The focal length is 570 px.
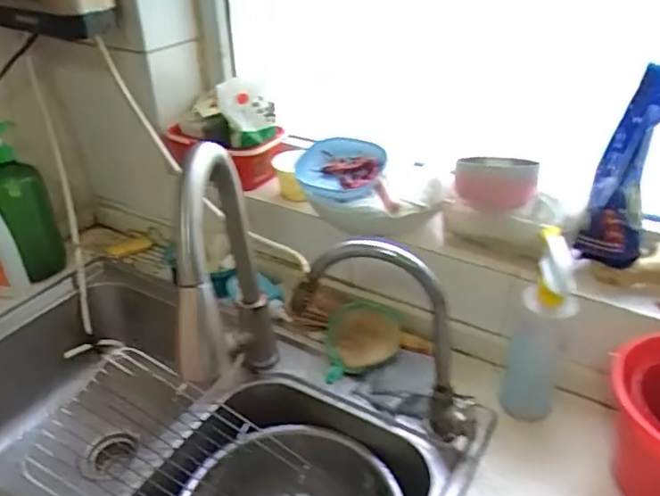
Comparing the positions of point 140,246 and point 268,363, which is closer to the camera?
point 268,363

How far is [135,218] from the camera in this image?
1.181 metres

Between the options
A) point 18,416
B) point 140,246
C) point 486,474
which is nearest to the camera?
point 486,474

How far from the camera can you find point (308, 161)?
889mm

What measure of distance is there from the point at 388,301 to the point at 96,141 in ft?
2.375

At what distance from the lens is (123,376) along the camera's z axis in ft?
2.564

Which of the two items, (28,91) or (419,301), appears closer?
(419,301)

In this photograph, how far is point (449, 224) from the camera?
810 mm

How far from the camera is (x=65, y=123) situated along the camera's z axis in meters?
1.196

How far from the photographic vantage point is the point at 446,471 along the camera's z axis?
69.5 centimetres

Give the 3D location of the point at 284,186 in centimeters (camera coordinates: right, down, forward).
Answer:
(-7.5, -10.4, 94.6)

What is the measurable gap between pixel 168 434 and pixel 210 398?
0.264 ft

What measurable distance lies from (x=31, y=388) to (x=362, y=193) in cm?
69.2

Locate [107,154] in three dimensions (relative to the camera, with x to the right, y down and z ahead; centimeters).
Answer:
(-47.6, -20.0, 121.0)

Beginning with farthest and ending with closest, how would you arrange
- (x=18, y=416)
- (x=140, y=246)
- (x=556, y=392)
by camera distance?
(x=140, y=246), (x=18, y=416), (x=556, y=392)

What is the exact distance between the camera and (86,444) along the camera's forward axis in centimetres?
103.6

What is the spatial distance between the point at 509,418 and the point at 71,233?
2.872 feet

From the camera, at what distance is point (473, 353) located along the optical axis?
33.16 inches

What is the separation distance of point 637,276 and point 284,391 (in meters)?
0.499

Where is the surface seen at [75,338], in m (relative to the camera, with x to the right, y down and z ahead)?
(-0.474, 0.168, 1.052)

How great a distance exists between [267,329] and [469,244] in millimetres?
315

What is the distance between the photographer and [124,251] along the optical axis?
1109 mm

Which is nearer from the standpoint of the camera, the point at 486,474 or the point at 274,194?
the point at 486,474
